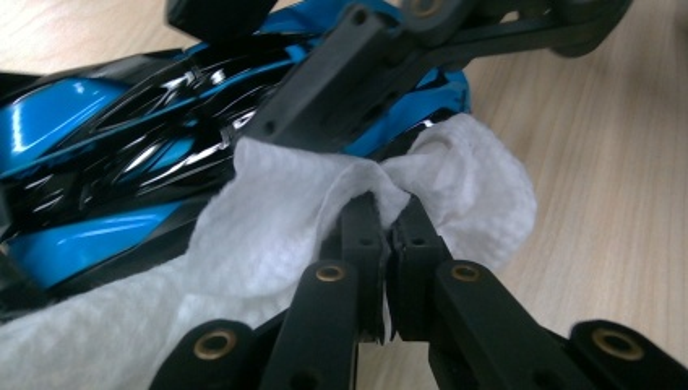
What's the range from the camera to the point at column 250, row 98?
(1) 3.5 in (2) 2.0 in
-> 1
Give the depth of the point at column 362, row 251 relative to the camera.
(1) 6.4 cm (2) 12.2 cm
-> 1
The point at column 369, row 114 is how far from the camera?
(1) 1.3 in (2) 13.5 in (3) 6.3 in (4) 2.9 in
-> 4
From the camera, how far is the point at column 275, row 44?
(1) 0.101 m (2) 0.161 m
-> 1
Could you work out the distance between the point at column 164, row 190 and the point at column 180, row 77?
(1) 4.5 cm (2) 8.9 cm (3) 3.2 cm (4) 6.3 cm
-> 3
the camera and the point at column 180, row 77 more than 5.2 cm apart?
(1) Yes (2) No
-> 1
